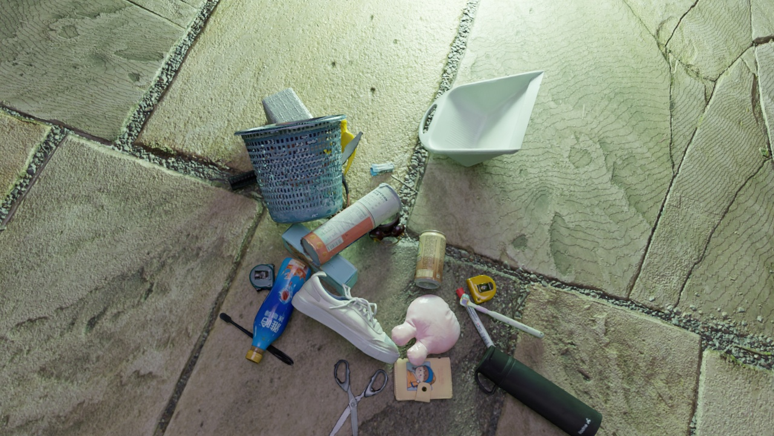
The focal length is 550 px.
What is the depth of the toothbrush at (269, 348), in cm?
112.4
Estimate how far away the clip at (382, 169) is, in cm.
129.1
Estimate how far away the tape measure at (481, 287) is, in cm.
118.4
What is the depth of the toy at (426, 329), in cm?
111.4
